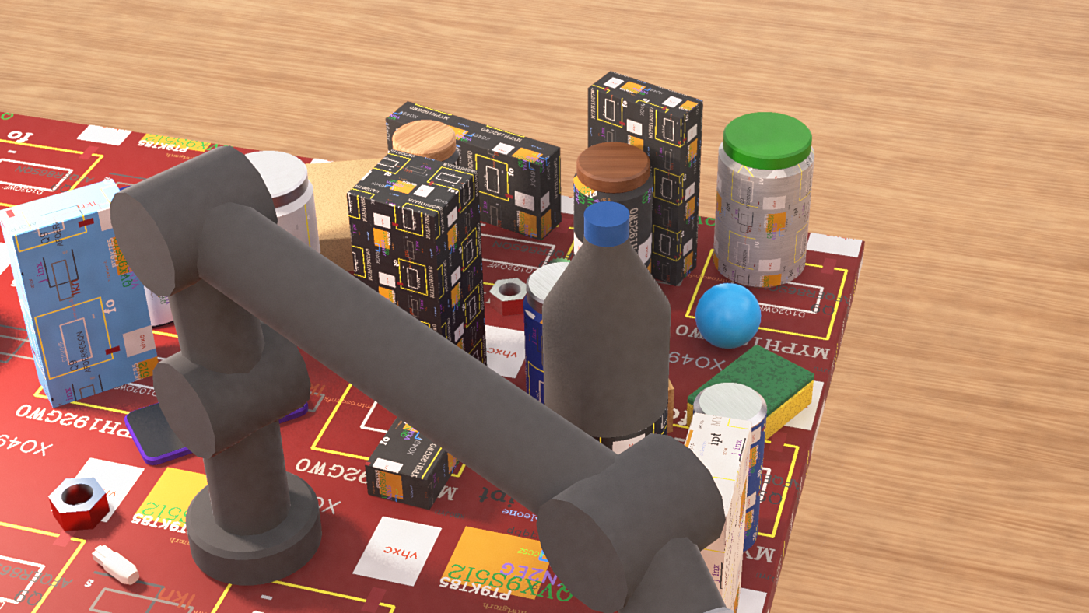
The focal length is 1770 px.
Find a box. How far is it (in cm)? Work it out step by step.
Position in the image: (408, 467)
Endpoints: (375, 450), (439, 493)
Span in pixels = √((439 - 375)² + (493 - 450)²) = 77 px
True span ≈ 6.1 cm
Depth = focal length × true span / span in pixels = 1770 × 6.1 / 77 = 140.2 cm
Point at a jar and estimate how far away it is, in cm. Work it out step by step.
Position in the image: (763, 199)
Endpoints: (759, 288), (768, 112)
Span in pixels = √((768 - 759)² + (288 - 112)²) = 176 px
True span ≈ 15.9 cm
Depth = focal length × true span / span in pixels = 1770 × 15.9 / 176 = 159.9 cm
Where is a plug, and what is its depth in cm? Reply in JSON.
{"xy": [116, 565], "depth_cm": 133.1}
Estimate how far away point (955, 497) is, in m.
2.681
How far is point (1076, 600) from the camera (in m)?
2.508
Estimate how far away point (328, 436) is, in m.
1.465
